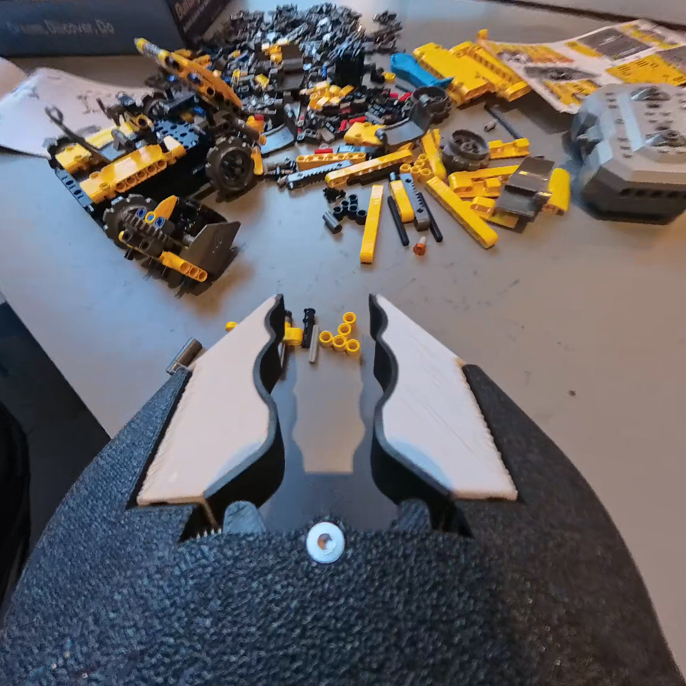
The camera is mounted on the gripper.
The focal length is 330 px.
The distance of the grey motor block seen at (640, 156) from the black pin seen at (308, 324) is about 218 mm.
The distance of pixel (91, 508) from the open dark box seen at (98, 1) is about 558 mm.
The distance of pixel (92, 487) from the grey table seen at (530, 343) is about 195 mm.
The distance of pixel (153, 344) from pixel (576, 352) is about 241 mm.
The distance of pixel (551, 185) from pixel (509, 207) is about 42 mm.
